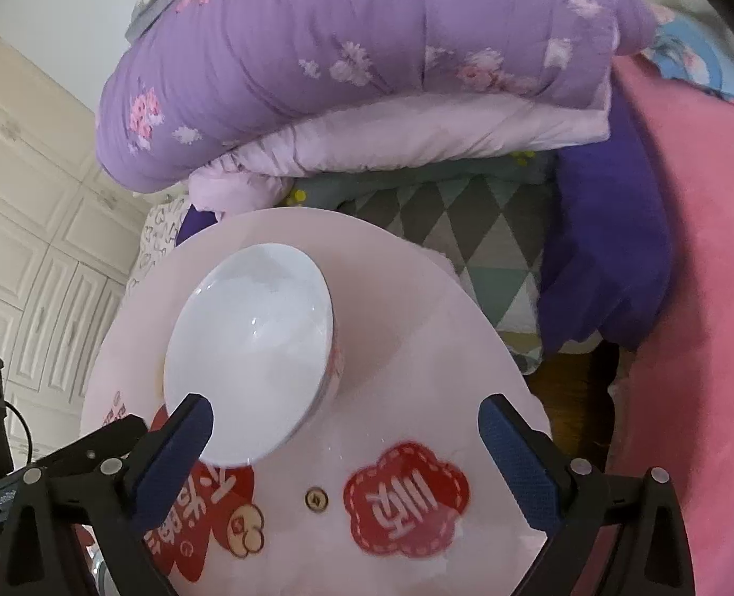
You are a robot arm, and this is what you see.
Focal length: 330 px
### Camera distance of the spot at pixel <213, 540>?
The spot at pixel <213, 540> has a depth from the camera of 18.7 cm.

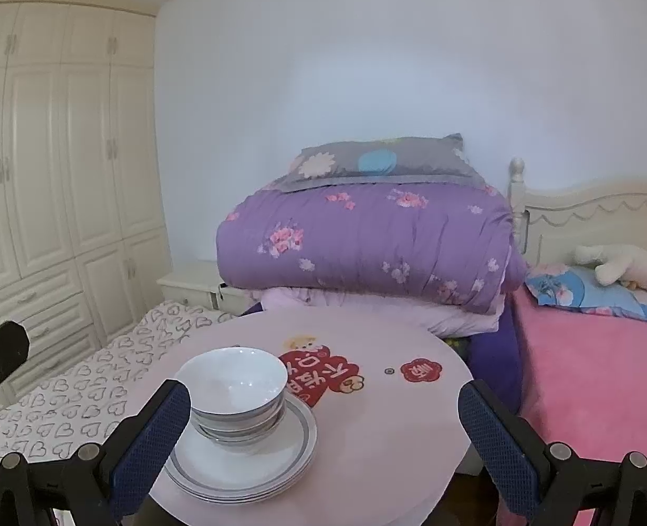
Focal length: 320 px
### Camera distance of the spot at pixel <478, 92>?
The spot at pixel <478, 92> has a depth from the camera of 117.7 cm.

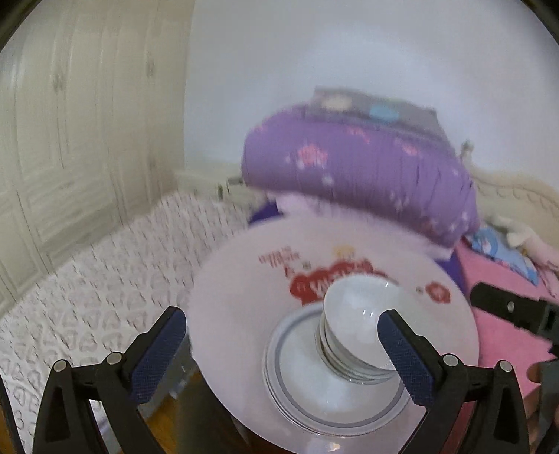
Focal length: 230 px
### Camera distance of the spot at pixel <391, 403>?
The spot at pixel <391, 403> has a depth from the camera of 24.7 cm.

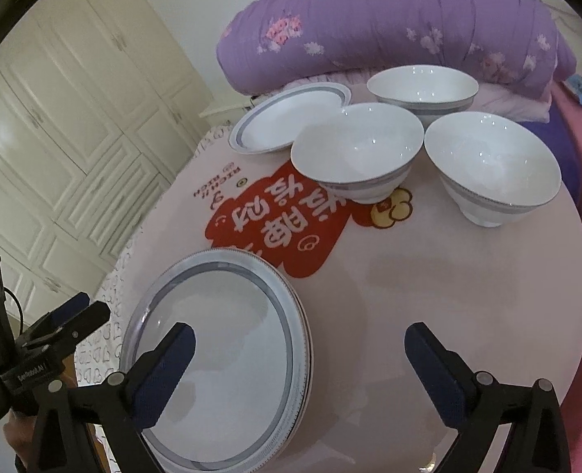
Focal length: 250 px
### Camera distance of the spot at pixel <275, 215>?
The spot at pixel <275, 215> has a depth from the camera of 26.9 cm.

